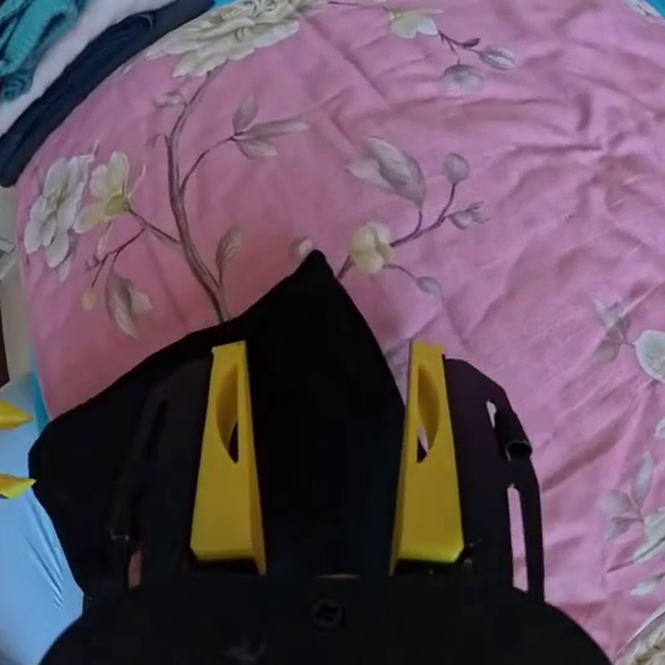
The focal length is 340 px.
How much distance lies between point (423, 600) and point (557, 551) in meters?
0.19

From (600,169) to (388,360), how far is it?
0.20 meters

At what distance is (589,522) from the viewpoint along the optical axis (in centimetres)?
15.6

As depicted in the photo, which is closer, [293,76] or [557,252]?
[557,252]

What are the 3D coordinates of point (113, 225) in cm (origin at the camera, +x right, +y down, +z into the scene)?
(-16.8, -8.3, 22.6)

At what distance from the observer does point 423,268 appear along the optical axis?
0.18m

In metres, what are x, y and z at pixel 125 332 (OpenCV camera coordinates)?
(-0.145, -0.001, 0.215)

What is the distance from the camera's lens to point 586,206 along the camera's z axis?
0.17m

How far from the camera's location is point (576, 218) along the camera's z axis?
0.18 metres

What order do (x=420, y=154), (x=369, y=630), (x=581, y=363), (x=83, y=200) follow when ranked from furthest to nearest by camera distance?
(x=83, y=200) > (x=420, y=154) > (x=581, y=363) > (x=369, y=630)

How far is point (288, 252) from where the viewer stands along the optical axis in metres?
0.20

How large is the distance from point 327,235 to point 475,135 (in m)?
0.12

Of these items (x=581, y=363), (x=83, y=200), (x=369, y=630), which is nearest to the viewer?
(x=369, y=630)

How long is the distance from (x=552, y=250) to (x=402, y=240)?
0.09 meters

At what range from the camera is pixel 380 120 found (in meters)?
0.20

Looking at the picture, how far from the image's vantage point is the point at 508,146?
0.19 meters

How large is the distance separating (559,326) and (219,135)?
0.26m

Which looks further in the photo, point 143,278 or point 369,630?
point 143,278

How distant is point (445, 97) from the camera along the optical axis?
0.20 meters

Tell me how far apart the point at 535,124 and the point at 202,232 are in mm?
236

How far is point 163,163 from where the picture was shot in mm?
222

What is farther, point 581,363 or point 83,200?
point 83,200

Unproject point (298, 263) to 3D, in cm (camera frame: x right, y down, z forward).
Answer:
(-2.0, -3.9, 19.5)
